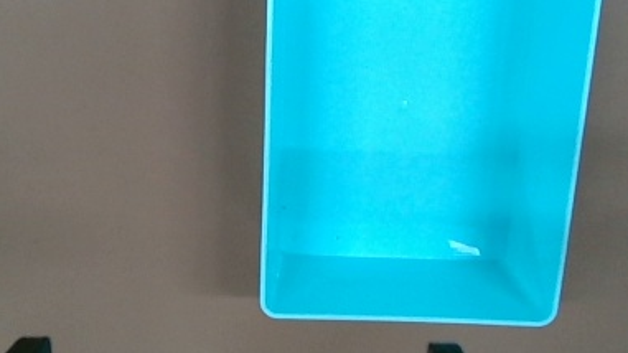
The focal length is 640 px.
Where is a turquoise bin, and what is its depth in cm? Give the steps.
Location: (432, 40)
Edges: (265, 110), (585, 120)
Apparent size = sqrt((585 - 265)^2 + (120 - 110)^2) = 320 px
Physical size ≈ 26.9 cm
Depth = focal length * physical size / apparent size = 640 * 26.9 / 320 = 53.8 cm
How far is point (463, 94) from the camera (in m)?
0.585
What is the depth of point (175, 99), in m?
0.590
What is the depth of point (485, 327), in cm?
63.3
